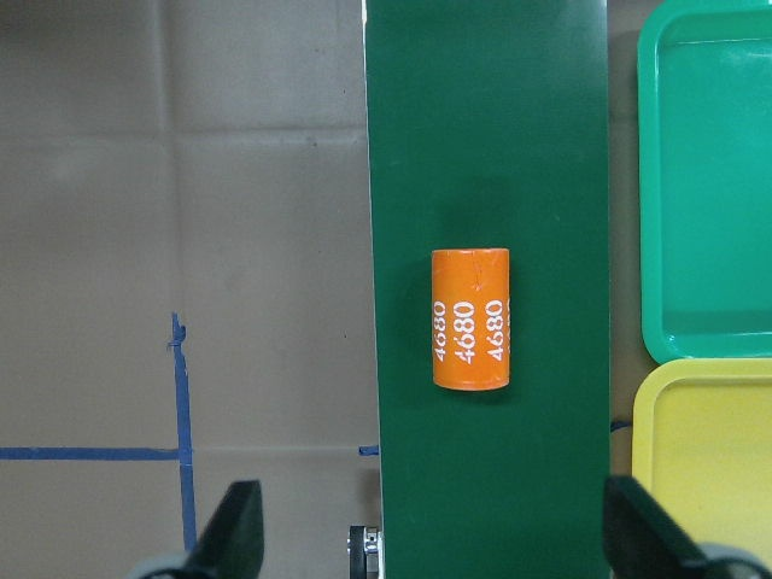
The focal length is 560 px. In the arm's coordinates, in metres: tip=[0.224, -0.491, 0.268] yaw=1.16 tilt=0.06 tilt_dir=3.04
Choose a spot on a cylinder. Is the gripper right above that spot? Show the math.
Cylinder: at (471, 278)
Where the gripper would land: (414, 369)
Error right in the picture ≈ 0.032 m
Error up in the picture ≈ 0.059 m
Picture right, in the arm's axes = (cos(yaw), sin(yaw)) = (cos(1.16), sin(1.16)) = (0.399, 0.917)
Picture up, in the arm's axes = (-sin(yaw), cos(yaw)) = (-0.917, 0.399)
Move = error right × picture right + error up × picture up = 0.032 × (0.399, 0.917) + 0.059 × (-0.917, 0.399) = (-0.041, 0.053) m
Target = tip + move = (0.224, -0.491) + (-0.041, 0.053) = (0.183, -0.438) m
Length of the move = √((-0.041)² + 0.053²) = 0.067 m
Lined up (within 0.02 m)? 0.067 ≥ 0.02, so no
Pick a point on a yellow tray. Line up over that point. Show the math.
Yellow tray: at (703, 410)
Where the gripper would land: (414, 369)
Error right in the picture ≈ 0.222 m
Error up in the picture ≈ -0.046 m
Picture right, in the arm's axes = (cos(yaw), sin(yaw)) = (cos(1.16), sin(1.16)) = (0.399, 0.917)
Picture up, in the arm's axes = (-sin(yaw), cos(yaw)) = (-0.917, 0.399)
Move = error right × picture right + error up × picture up = 0.222 × (0.399, 0.917) + (-0.046) × (-0.917, 0.399) = (0.131, 0.185) m
Target = tip + move = (0.224, -0.491) + (0.131, 0.185) = (0.355, -0.306) m
Length of the move = √(0.131² + 0.185²) = 0.227 m
Lined up before the move (within 0.02 m)? 0.227 ≥ 0.02, so no
